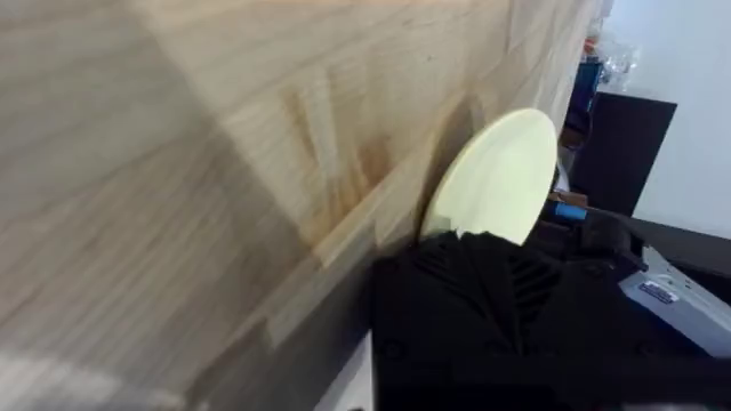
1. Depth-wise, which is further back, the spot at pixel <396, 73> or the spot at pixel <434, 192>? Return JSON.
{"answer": "spot at pixel <434, 192>"}
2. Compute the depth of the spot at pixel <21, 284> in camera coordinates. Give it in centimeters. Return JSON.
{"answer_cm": 5.3}
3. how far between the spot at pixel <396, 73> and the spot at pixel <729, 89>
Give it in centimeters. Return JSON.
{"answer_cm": 239.2}
